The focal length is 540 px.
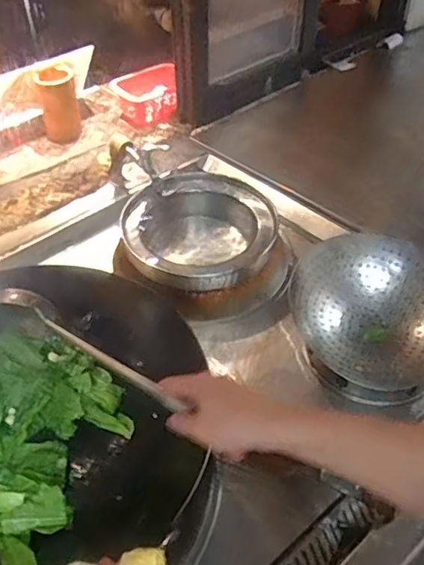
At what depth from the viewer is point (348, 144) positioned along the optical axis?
1372 mm

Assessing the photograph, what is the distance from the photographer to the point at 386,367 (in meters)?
0.909

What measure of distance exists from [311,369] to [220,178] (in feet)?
1.593

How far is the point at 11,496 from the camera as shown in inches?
26.48

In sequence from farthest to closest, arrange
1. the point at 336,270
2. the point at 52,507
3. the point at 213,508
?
the point at 336,270
the point at 213,508
the point at 52,507

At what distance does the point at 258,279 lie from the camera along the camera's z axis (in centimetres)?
105.4

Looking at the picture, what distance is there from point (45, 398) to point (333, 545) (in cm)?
45.2

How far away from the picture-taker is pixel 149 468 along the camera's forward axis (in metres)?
0.720

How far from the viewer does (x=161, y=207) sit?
1.156m

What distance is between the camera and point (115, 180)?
1291 millimetres

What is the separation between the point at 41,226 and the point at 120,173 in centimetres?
25.0

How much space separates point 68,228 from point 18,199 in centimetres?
13.9

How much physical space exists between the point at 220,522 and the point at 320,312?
405mm

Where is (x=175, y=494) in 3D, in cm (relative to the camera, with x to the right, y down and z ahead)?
(-4.9, 28.2, 70.6)

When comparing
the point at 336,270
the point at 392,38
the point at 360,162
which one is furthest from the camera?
the point at 392,38

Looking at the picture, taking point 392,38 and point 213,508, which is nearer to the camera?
point 213,508

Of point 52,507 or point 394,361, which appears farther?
point 394,361

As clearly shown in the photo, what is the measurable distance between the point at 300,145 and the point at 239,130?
0.172 metres

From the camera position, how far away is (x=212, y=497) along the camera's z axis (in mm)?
752

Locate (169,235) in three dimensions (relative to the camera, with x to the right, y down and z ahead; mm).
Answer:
(-91, -99, 1139)

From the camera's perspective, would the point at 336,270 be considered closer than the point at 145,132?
Yes

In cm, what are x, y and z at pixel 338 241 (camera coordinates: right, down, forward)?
(23.6, -7.7, 103.1)

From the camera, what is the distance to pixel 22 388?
76.6 cm
